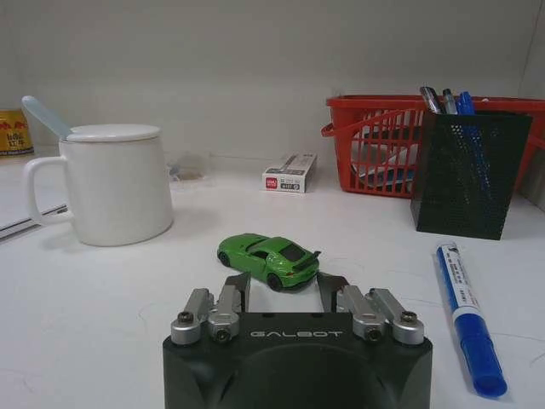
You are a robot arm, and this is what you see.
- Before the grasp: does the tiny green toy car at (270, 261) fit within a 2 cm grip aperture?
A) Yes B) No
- B
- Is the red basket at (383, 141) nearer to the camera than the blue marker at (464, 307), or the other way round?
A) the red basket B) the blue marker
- B
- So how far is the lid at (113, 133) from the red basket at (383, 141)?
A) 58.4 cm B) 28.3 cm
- B
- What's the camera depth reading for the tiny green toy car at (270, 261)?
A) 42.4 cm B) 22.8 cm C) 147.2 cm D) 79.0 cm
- B
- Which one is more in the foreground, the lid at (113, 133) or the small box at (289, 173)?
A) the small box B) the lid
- B
